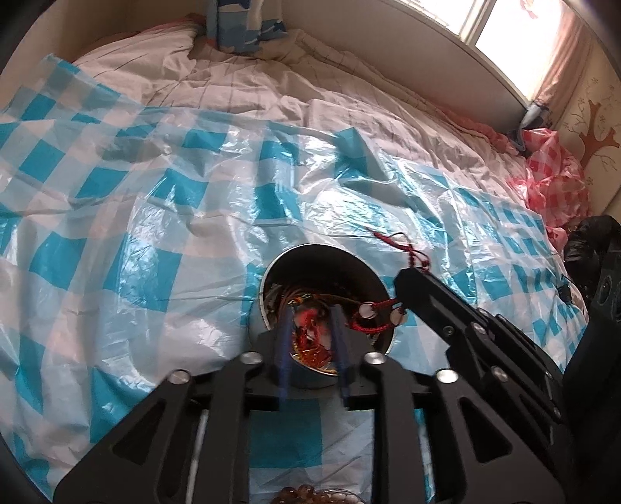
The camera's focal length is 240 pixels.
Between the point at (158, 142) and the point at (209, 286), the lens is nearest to the point at (209, 286).
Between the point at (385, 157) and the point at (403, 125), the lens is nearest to the point at (385, 157).
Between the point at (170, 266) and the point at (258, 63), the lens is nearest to the point at (170, 266).
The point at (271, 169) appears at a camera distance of 0.29 m.
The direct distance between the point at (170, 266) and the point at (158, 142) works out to 0.20 m.
